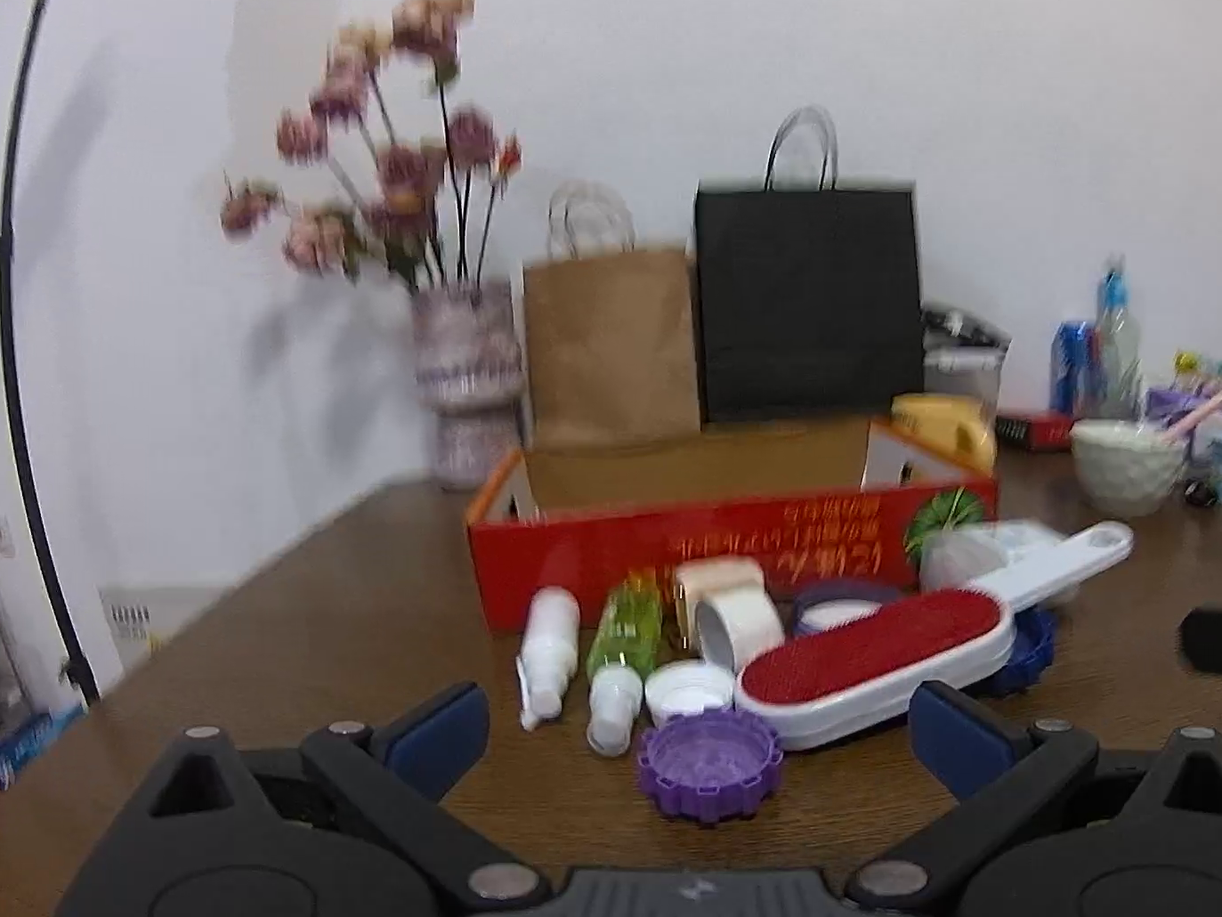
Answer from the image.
(1) Suppose the tape roll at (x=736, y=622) gets towed away from the white bottle at (x=548, y=659). Which side of the tape roll is at the front, left or right?
Solution: right
(2) Which appears later when sweeping across the photo from left to right, the tape roll or the white bottle at (x=548, y=659)?
Solution: the tape roll
